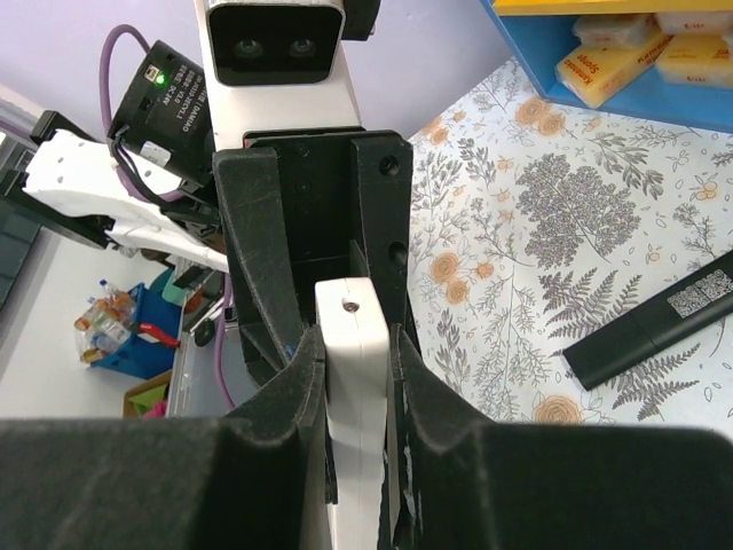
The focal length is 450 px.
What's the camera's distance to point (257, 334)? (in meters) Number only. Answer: 0.187
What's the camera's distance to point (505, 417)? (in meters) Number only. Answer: 0.405
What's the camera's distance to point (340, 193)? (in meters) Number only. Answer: 0.177
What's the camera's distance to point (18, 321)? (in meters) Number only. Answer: 2.042
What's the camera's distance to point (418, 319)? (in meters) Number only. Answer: 0.526
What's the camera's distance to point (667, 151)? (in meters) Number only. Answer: 0.406
